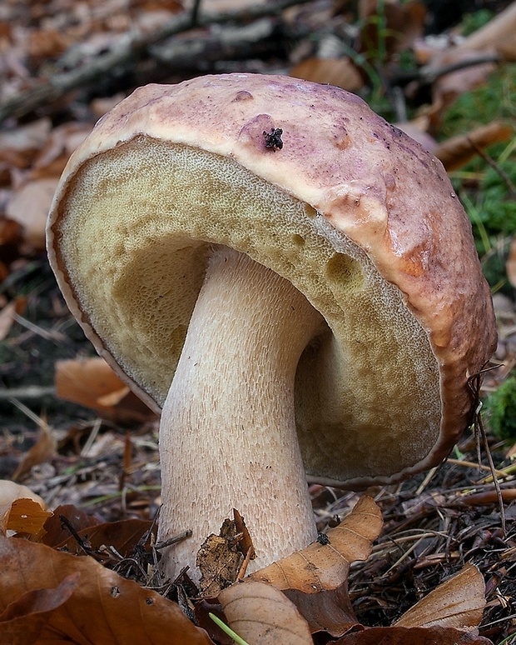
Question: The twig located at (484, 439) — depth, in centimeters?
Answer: It's about 30.5 cm away.

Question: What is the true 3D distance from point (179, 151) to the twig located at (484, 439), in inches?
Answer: Around 4.8 in, point to point.

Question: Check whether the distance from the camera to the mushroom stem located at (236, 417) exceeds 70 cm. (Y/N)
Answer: N.

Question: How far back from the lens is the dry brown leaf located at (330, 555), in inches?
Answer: Its depth is about 11.4 in.

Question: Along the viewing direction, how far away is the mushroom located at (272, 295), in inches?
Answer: 12.5 in from the camera.

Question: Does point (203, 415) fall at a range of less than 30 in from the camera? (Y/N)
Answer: Y.

